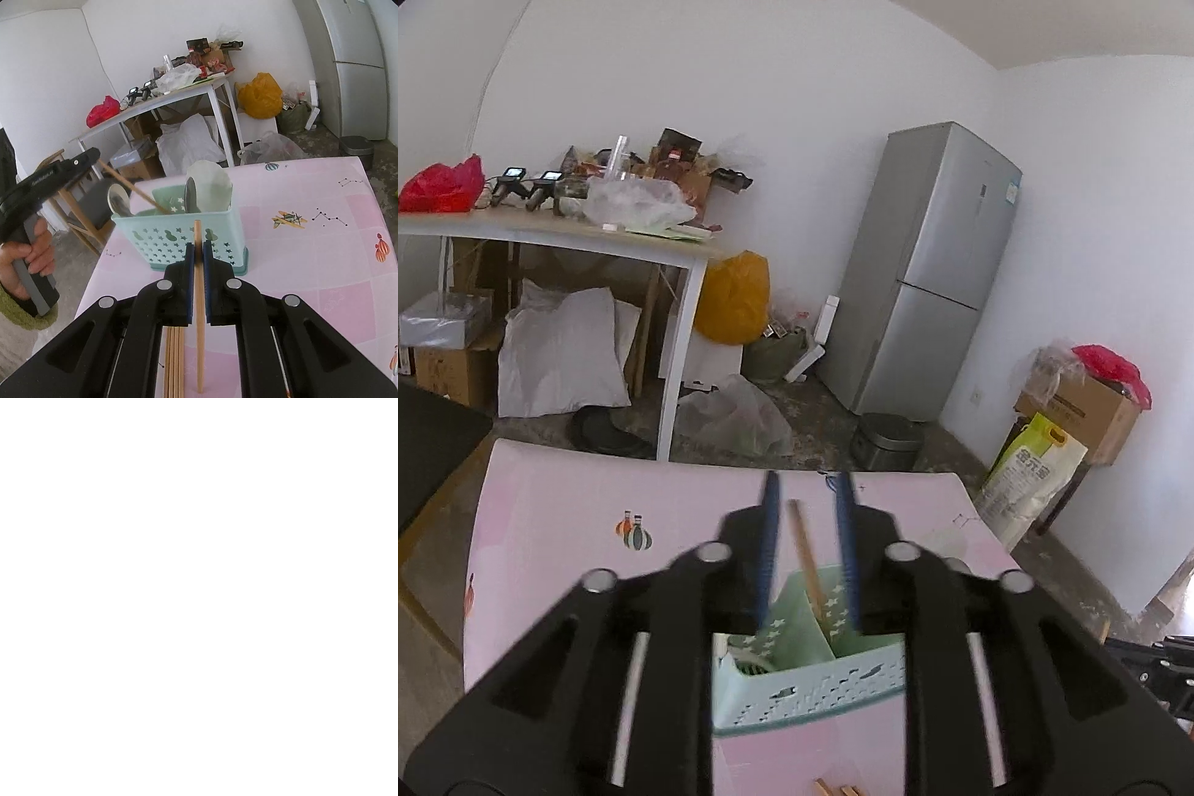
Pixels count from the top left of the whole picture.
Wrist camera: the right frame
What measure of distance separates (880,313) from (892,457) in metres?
0.73

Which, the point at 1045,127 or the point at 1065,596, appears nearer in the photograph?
the point at 1065,596

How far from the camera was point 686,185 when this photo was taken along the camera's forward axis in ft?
4.71

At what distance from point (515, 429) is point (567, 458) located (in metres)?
0.93

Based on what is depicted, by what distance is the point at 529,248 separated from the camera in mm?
1463

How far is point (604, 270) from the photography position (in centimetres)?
150.3

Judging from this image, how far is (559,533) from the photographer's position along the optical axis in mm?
310

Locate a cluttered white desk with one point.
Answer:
(531, 233)

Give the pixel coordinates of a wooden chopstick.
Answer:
(804, 557)

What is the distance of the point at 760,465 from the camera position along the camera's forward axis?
1.34 m

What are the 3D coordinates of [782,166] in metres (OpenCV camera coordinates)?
(-0.082, -1.260, 1.773)

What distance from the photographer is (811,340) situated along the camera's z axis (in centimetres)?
210.6

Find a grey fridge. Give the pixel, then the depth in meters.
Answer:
(928, 270), 1.656 meters

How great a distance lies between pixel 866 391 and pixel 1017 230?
4.201 ft

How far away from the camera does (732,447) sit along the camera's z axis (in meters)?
1.33

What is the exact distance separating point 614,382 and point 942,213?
5.327 ft

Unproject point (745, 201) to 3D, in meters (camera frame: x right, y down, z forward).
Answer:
(-0.275, -1.046, 1.814)

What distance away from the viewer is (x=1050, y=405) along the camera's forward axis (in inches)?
47.46

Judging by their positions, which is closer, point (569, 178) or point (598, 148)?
point (569, 178)

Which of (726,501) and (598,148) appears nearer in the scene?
(726,501)
